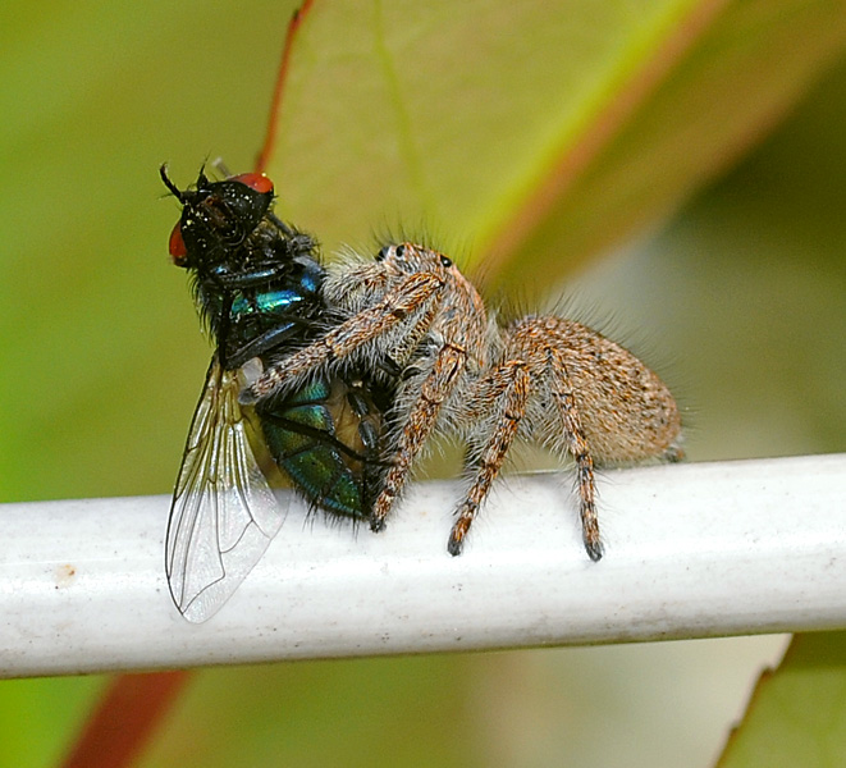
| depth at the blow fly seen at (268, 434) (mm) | 37 |
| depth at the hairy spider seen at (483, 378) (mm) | 40 |
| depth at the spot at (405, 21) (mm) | 41 |
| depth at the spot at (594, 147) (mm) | 43 |
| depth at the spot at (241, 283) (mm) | 37 |
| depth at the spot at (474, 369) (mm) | 40 |
